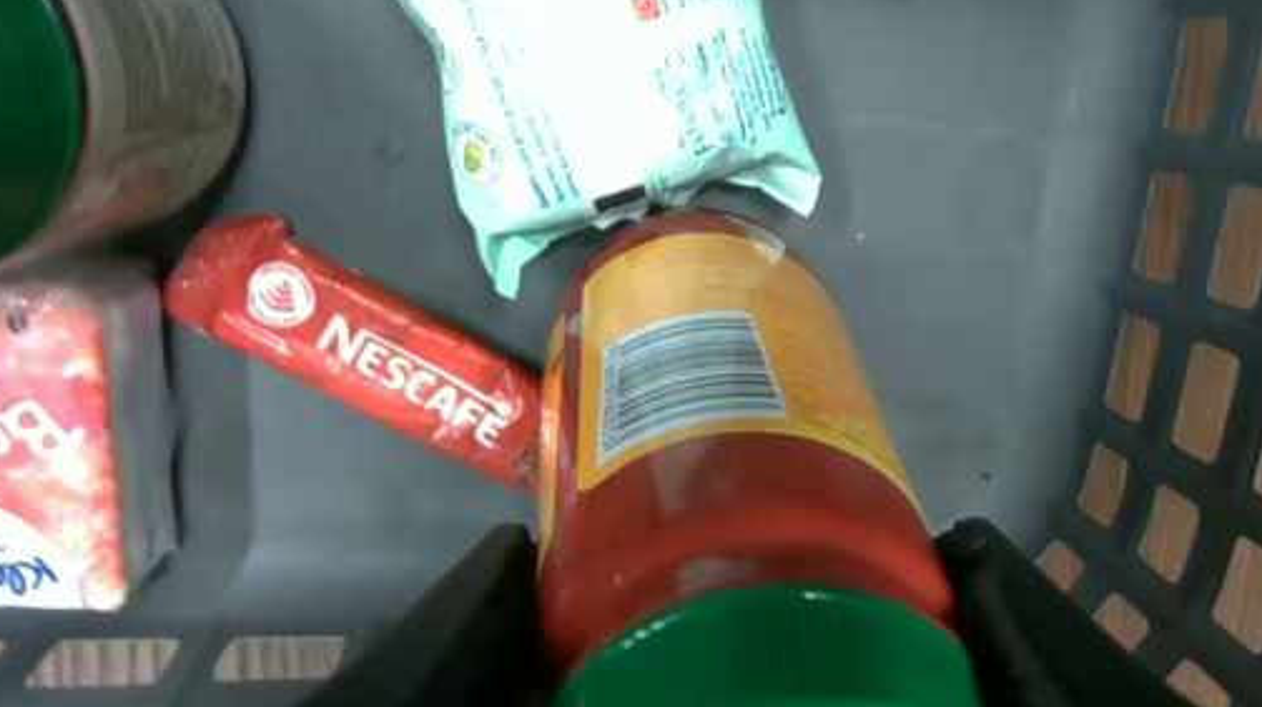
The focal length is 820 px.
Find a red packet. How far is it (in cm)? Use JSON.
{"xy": [257, 289], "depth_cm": 17.8}
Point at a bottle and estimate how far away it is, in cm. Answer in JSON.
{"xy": [89, 43], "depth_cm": 11.9}
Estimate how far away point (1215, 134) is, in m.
0.17
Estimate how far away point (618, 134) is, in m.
0.16
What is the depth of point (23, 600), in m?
0.17
